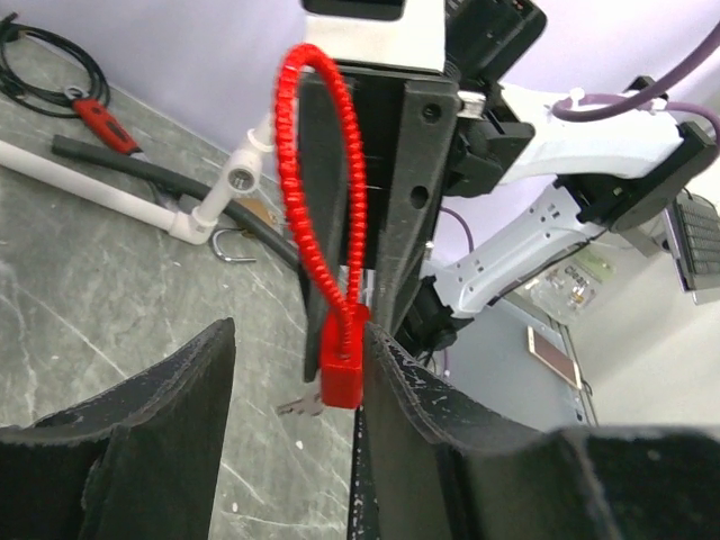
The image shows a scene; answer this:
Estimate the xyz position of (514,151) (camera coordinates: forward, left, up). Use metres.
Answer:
(0.341, -0.105, 0.081)

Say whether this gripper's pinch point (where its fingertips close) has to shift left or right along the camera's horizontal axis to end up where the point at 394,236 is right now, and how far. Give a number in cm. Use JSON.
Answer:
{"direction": "right", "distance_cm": 3.2}

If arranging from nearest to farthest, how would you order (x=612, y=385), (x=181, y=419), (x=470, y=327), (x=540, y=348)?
(x=181, y=419) < (x=470, y=327) < (x=540, y=348) < (x=612, y=385)

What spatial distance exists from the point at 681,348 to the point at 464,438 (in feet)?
5.76

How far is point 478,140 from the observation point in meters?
0.32

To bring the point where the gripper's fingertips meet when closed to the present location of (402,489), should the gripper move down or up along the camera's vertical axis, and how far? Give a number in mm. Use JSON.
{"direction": "down", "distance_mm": 19}

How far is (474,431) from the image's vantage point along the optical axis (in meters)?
0.07

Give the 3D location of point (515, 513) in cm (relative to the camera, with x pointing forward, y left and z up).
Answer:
(4.5, -1.4, -2.2)

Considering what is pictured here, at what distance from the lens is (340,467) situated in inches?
22.37

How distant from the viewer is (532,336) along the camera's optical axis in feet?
3.39

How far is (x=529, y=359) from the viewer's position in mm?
983

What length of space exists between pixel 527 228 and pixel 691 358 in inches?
51.82

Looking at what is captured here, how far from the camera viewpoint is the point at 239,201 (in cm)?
70.6

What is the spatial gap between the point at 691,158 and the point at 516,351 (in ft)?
1.91

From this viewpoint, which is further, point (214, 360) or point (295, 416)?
point (295, 416)

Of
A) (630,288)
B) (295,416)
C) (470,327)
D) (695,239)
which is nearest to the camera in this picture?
(295,416)

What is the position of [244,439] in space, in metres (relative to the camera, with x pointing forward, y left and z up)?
(0.513, 0.125, -0.182)

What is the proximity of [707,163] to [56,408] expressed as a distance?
0.63 m

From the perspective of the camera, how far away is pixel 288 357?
2.021 ft

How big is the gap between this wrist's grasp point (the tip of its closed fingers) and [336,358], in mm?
41

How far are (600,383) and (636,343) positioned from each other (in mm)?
205

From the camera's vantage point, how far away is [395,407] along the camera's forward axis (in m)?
0.09

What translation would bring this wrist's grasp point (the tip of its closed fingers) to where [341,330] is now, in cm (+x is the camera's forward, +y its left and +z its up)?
(3.0, -1.2, -0.4)

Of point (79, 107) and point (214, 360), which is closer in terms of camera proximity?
point (214, 360)

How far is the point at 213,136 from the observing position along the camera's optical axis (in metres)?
0.81

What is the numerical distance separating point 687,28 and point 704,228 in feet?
1.09

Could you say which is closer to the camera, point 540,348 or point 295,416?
point 295,416
